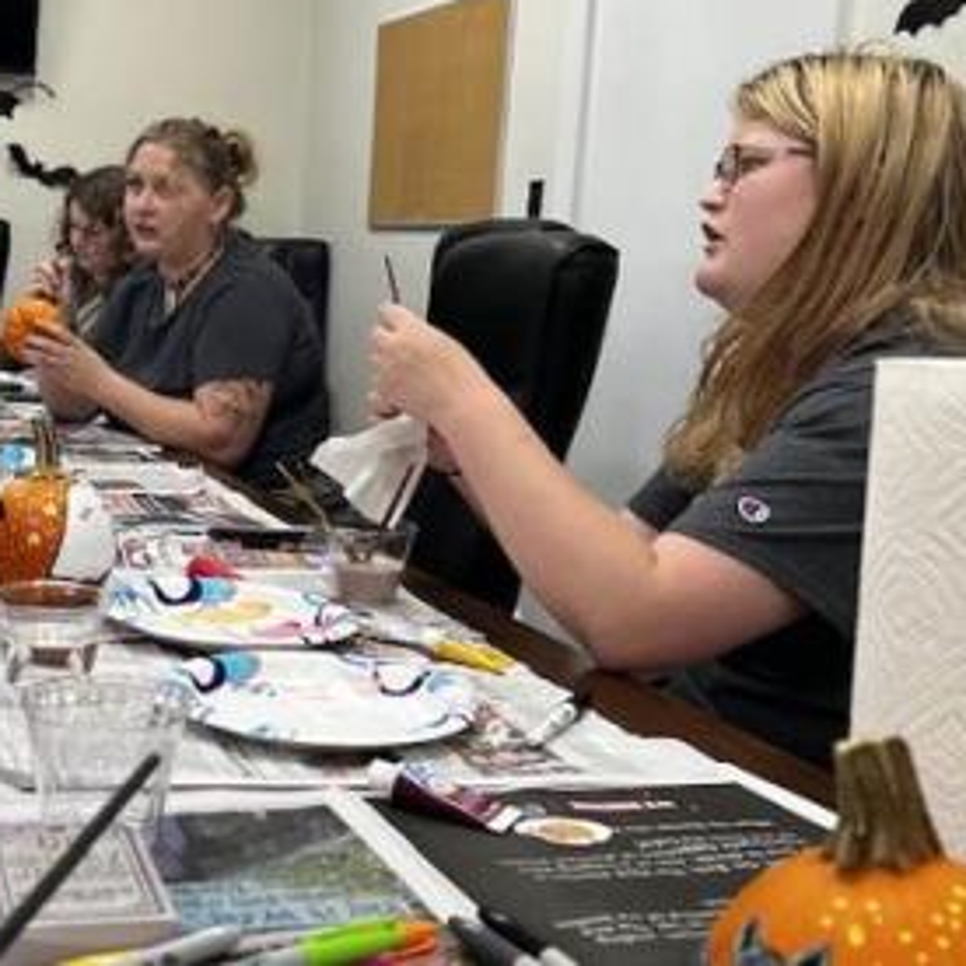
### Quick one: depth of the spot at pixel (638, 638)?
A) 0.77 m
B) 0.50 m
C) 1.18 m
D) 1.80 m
D) 1.80 m

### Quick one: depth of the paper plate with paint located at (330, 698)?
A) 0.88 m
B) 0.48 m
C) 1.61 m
C) 1.61 m

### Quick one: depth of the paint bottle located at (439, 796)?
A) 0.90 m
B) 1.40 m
B) 1.40 m

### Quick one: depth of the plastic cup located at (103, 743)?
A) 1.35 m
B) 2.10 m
A) 1.35 m

